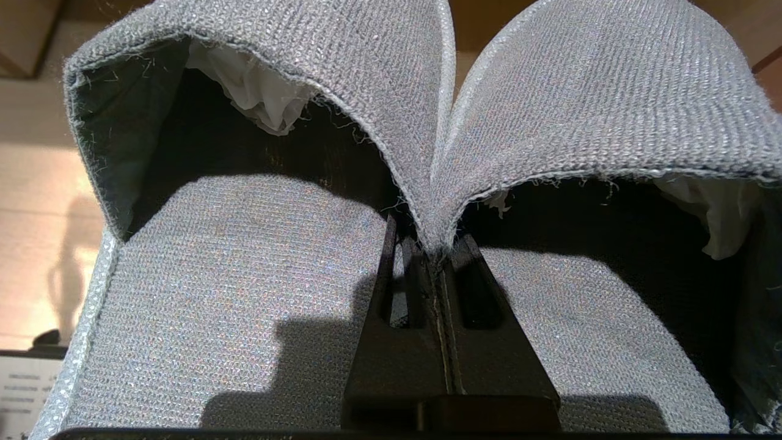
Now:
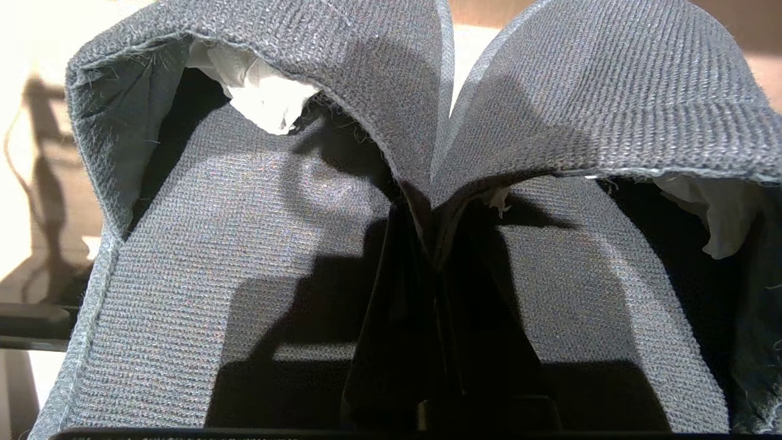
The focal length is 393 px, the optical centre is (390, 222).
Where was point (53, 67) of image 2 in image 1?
hidden
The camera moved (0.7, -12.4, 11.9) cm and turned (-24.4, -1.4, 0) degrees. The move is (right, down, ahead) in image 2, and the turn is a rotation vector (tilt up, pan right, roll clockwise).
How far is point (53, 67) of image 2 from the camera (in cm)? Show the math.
Match in image 1: hidden, so can't triangulate
Estimated depth ≈ 48.0 cm
